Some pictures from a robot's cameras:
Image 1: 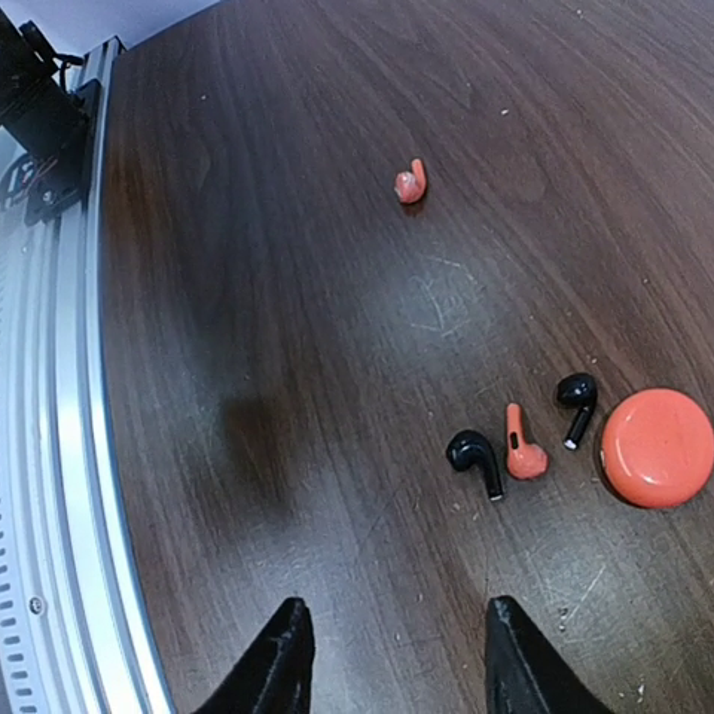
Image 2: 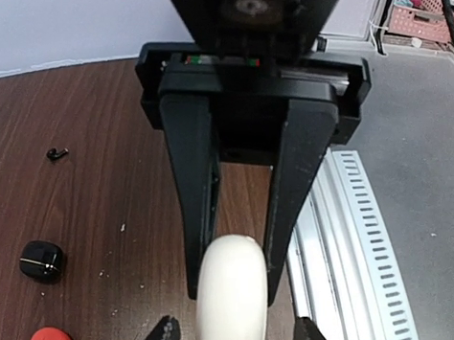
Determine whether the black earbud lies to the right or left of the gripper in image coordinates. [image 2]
left
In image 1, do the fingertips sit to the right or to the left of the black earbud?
left
